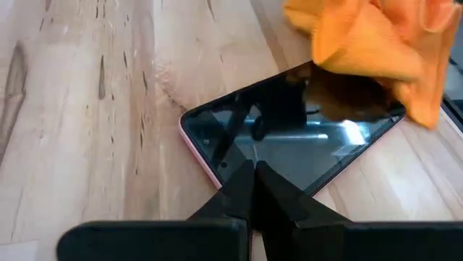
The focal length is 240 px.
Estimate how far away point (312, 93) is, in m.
0.141
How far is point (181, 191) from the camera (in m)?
0.107
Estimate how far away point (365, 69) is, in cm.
13.1
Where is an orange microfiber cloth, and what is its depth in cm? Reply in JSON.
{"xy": [383, 39], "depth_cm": 13.1}
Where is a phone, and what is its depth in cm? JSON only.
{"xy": [259, 124], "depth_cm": 12.3}
